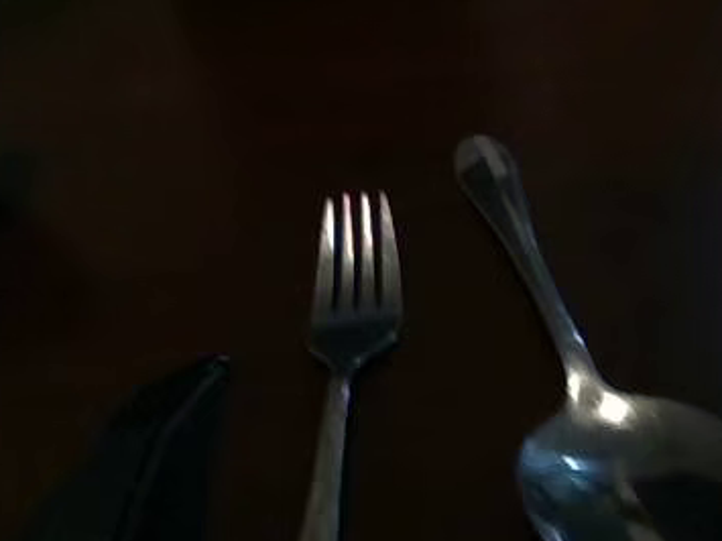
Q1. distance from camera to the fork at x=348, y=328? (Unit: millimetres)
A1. 198 millimetres.

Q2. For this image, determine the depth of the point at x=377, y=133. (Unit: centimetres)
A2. 28.9 centimetres.

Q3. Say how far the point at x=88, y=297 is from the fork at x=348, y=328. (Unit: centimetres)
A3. 8.7 centimetres.

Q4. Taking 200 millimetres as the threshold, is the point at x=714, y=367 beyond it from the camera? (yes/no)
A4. No.

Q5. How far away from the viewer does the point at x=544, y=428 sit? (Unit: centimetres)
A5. 15.4 centimetres.

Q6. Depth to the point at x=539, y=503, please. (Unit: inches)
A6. 5.5 inches.

